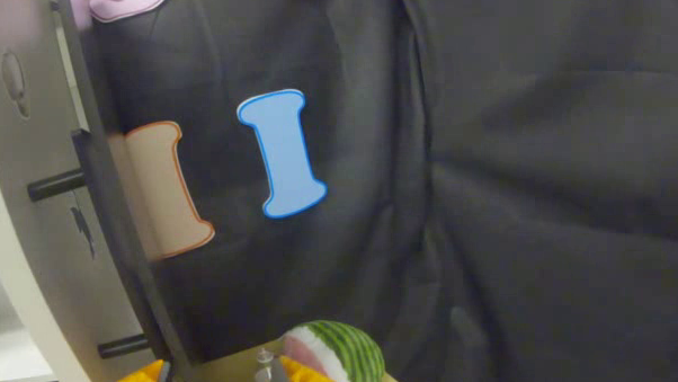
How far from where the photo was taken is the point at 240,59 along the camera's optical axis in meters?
0.528

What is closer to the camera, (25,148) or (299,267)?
(25,148)

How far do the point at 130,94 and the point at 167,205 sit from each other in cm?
20.4

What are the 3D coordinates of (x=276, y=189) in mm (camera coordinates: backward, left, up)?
(-562, 98, 2)

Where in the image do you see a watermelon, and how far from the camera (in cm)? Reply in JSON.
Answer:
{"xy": [340, 357], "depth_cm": 39.6}

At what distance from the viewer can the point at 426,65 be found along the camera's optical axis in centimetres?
63.6

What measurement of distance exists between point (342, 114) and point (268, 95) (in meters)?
0.130

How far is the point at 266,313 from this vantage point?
0.587m

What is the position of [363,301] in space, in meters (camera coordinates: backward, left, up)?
(-0.669, -0.056, -0.234)

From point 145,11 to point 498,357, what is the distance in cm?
96.2

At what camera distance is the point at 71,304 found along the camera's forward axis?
0.329ft

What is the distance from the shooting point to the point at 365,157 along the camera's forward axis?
617 mm

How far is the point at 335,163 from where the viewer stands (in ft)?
1.967

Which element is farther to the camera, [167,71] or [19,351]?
[167,71]

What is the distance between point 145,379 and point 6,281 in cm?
6.6

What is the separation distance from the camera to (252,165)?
54.4cm

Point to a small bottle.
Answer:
(262, 375)

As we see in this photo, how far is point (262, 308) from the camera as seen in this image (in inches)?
22.95

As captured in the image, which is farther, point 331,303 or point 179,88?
point 331,303
